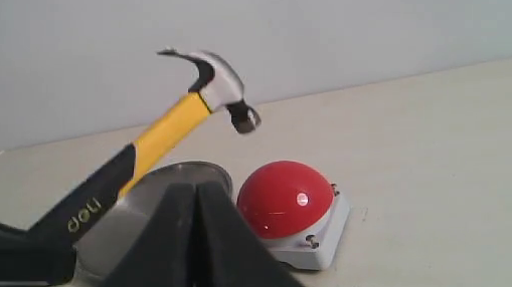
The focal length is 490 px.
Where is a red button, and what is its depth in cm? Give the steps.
Position in the image: (288, 200)
Endpoints: (260, 167), (334, 255)
Span in the image = √((334 - 260)² + (255 - 167)²) = 115 px
True span ≈ 9.9 cm
Distance = focal length · true span / span in the image = 490 · 9.9 / 115 = 42.2 cm
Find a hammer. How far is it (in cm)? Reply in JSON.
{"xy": [172, 125], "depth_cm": 37.8}
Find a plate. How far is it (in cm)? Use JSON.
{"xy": [211, 173], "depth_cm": 62.2}
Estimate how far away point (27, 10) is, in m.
0.87
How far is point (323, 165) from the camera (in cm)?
56.7
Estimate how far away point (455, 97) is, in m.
0.58
